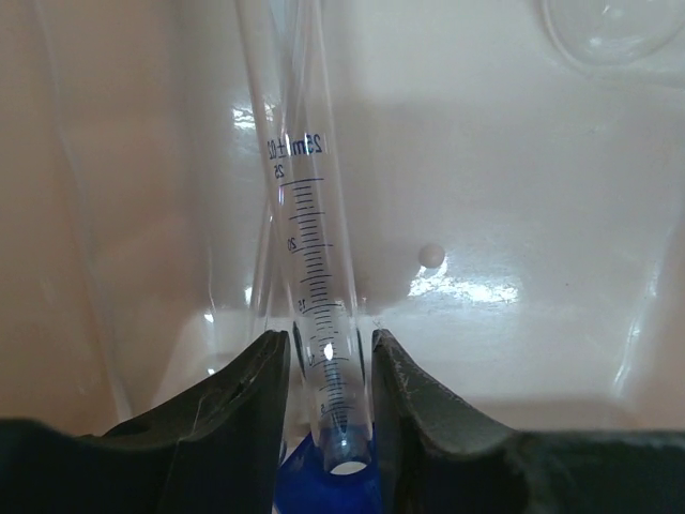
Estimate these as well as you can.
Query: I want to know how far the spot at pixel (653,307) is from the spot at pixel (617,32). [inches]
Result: 3.6 inches.
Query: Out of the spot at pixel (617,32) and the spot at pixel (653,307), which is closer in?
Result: The spot at pixel (617,32).
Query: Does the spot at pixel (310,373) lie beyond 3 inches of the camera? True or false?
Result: True.
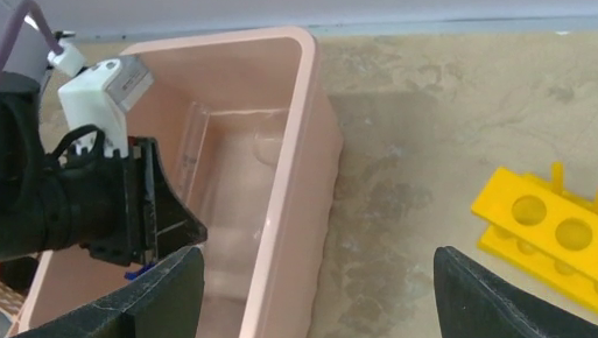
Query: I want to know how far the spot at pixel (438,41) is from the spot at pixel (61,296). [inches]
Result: 17.1 inches.
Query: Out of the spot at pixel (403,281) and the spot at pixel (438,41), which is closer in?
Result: The spot at pixel (403,281).
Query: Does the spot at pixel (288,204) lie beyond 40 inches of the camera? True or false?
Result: False.
